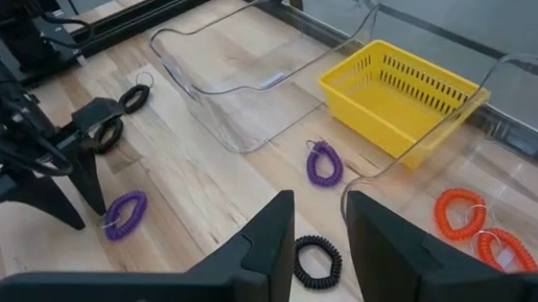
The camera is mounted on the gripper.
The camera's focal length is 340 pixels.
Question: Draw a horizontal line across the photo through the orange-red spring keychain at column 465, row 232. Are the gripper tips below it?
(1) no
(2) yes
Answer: (1)

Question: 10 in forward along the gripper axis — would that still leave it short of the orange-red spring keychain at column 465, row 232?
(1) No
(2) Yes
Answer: (1)

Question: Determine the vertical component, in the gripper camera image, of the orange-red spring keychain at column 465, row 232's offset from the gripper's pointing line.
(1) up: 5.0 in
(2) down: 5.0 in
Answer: (2)

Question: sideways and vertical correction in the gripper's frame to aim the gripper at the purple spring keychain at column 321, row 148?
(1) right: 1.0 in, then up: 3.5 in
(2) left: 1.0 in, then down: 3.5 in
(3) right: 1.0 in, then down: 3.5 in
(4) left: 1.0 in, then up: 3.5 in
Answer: (3)

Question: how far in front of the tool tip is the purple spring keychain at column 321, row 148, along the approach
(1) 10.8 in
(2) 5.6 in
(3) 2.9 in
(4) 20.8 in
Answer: (1)

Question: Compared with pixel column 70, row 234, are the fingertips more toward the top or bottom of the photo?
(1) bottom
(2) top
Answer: (2)

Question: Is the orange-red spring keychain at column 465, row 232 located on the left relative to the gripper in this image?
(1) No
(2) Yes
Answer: (1)

